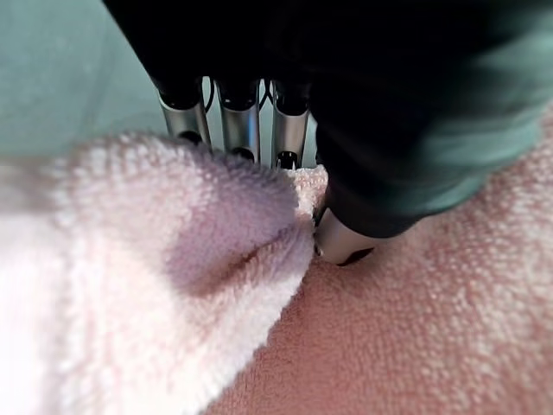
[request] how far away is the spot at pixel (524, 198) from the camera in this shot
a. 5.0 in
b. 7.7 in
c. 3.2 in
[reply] c. 3.2 in
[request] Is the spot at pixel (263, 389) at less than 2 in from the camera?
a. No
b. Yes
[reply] a. No
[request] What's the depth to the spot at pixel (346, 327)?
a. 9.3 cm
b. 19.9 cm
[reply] a. 9.3 cm
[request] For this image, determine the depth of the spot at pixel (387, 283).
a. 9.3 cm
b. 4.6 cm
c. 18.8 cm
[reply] a. 9.3 cm
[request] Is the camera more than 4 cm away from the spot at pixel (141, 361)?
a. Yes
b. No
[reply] a. Yes
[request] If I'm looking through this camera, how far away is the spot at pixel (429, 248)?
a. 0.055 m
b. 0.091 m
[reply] b. 0.091 m
